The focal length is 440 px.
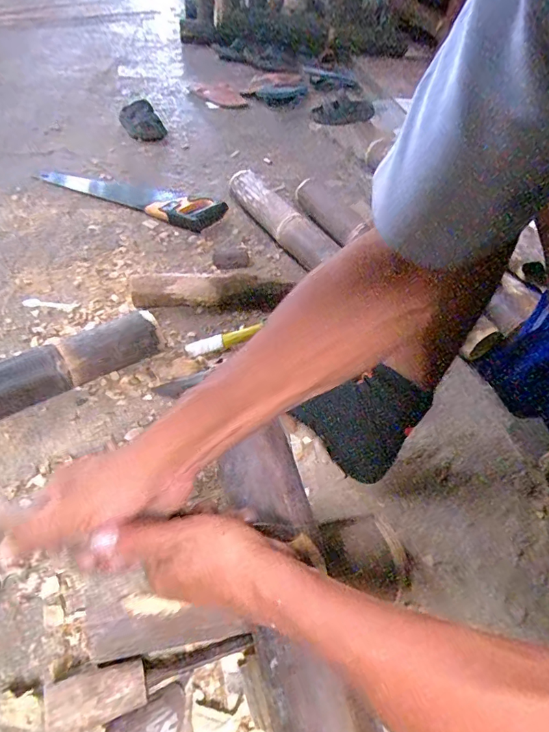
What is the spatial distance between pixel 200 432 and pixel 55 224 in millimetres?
748

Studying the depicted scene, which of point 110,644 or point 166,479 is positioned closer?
point 166,479

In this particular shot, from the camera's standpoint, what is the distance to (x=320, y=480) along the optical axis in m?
0.56

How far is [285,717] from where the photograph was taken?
1.057 ft

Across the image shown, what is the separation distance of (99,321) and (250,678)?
1.762 ft

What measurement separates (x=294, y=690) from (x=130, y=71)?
1.65 m

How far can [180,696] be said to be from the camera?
39.2 cm

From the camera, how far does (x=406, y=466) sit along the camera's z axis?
0.58 meters

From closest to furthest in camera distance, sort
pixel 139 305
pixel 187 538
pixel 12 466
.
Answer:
pixel 187 538 → pixel 12 466 → pixel 139 305

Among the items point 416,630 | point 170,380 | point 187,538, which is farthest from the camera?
point 170,380

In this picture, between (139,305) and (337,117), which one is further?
(337,117)

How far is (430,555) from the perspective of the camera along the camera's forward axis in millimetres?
500

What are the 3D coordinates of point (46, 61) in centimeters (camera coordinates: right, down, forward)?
(-75.7, -101.4, 146.1)

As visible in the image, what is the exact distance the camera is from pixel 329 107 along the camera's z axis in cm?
134.9

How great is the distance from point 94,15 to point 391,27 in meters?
1.03

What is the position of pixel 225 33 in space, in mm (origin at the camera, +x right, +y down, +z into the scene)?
(-188, -1276, 1685)

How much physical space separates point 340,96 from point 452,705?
5.324 ft

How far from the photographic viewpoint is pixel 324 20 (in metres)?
1.59

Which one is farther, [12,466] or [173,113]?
[173,113]

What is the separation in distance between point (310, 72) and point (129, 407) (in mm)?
1354

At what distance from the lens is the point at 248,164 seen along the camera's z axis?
1.12 metres

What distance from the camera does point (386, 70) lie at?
1.59 m

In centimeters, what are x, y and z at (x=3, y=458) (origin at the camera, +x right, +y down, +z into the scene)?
(-33.4, 11.3, 54.1)
